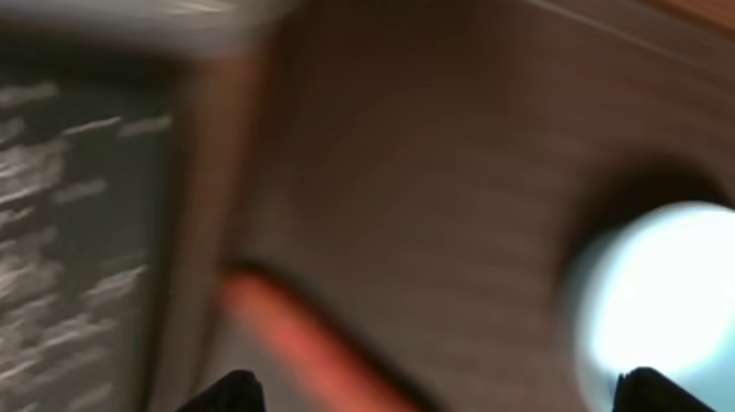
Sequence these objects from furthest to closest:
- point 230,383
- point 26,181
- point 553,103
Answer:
point 553,103 → point 26,181 → point 230,383

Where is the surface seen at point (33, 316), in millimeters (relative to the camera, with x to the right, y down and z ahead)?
(-130, 43, 250)

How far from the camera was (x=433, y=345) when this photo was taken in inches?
10.92

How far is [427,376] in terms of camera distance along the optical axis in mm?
277

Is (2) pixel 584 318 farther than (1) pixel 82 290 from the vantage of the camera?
Yes

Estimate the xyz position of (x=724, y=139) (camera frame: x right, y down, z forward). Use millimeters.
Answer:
(197, -37, 304)

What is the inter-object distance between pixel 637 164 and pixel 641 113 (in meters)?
0.027

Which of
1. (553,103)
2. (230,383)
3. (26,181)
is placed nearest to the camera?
(230,383)

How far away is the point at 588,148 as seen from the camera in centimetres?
29.0

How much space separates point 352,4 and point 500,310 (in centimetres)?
16.0

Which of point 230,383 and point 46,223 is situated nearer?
point 230,383

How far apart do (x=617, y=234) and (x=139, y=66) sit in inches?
9.32

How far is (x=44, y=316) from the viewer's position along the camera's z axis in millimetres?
251

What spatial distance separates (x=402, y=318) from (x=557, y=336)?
3.16 inches

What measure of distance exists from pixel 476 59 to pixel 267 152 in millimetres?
108

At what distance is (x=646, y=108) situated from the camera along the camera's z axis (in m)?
0.296

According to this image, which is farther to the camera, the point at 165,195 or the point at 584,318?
the point at 584,318

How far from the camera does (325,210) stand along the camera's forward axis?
26.8cm

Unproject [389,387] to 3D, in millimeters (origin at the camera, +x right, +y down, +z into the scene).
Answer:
(10, 78, 259)

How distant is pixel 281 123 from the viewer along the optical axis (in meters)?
0.265

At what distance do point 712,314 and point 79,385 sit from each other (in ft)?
0.989

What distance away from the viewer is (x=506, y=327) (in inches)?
11.15

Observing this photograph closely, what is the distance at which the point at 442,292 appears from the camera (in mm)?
278
